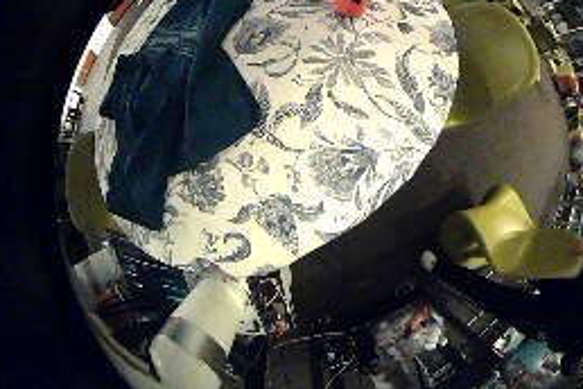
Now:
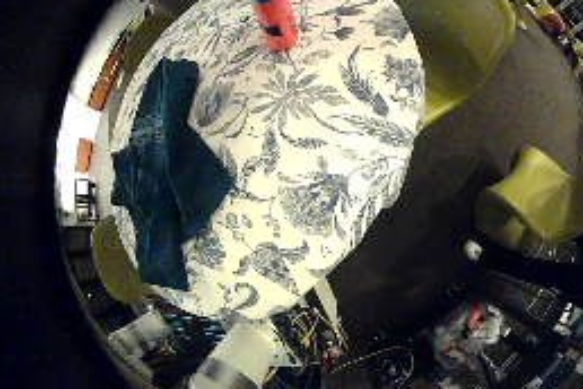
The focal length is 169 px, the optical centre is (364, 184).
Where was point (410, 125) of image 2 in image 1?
[437, 128]
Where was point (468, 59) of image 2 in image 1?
[485, 91]
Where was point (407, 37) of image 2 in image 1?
[453, 55]
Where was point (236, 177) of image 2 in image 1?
[266, 117]
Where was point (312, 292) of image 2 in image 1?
hidden
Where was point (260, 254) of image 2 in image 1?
[269, 205]
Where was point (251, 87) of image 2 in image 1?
[308, 36]
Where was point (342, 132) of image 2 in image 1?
[383, 112]
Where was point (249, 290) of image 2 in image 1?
[241, 242]
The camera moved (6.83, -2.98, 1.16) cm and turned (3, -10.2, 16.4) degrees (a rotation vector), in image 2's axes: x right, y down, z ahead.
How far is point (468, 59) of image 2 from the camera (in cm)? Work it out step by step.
Same point in image 1: (485, 91)
Lens distortion: too large to triangulate
Estimated depth ≈ 41.8 cm
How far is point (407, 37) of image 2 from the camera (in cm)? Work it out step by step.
Same point in image 1: (453, 55)
Lens distortion: too large to triangulate
Estimated depth ≈ 23.6 cm
